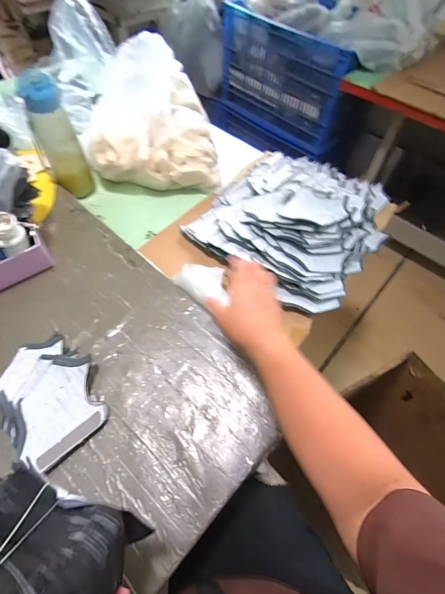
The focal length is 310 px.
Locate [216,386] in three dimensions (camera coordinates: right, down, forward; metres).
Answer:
(-0.008, 0.130, 0.452)

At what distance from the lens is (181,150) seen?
0.684 m

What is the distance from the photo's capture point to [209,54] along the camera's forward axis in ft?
4.923

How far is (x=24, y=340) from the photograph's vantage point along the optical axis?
0.497 metres

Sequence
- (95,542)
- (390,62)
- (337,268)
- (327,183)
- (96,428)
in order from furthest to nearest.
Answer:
(390,62)
(327,183)
(337,268)
(96,428)
(95,542)

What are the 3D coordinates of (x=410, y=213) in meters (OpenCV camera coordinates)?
(1.010, -0.448, 1.653)

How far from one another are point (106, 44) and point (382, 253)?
4.565 ft

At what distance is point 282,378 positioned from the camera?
0.370 m

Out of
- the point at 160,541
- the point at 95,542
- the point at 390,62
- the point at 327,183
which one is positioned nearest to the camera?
the point at 95,542

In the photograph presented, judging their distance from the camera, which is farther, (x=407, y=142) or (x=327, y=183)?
(x=407, y=142)

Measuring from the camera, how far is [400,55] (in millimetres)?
1073

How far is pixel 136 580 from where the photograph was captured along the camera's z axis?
338 millimetres

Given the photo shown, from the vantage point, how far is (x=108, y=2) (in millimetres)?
1493

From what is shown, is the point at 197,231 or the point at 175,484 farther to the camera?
the point at 197,231

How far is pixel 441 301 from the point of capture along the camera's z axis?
1.409m

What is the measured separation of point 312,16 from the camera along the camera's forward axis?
1141mm

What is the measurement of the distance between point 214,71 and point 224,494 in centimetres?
180.3

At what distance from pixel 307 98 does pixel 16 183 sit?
1.218m

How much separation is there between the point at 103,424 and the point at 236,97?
166.2cm

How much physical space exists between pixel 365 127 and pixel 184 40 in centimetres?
103.0

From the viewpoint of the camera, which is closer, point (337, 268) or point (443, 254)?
point (337, 268)

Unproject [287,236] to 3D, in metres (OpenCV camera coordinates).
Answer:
(0.124, -0.115, 0.585)

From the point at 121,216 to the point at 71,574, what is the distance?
2.043 feet
